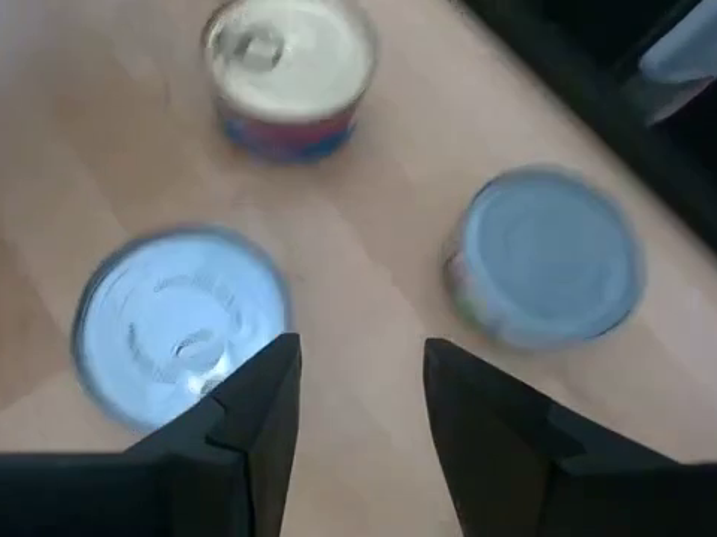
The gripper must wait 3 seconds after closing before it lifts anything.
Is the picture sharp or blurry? The picture is blurry, and the details on the objects are soft.
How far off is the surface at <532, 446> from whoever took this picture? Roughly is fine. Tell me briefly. Depth: 6 cm.
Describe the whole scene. Three round tins are spread out on a light wooden surface, seen from above. One at the top has a pull tab and a red and blue side, one on the left has a shiny silver lid, and one on the right has a plain grey-blue top. Two black gripper fingers reach in from the bottom, and there is a dark area in the top right corner.
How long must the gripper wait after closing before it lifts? It must wait 3 seconds.
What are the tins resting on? A light wooden surface
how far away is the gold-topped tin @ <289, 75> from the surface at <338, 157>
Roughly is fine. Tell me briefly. Best guess: 5 cm.
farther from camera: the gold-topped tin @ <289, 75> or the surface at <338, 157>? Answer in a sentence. The surface at <338, 157> lies farther out.
